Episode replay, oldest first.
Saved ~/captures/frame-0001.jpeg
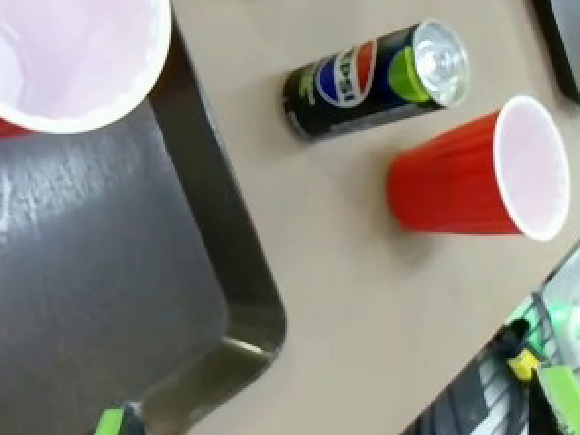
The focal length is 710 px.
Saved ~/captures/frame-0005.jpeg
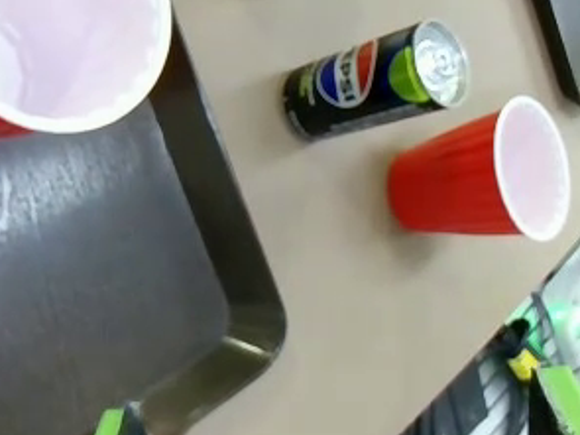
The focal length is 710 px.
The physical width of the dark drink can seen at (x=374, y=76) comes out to 0.048 metres.
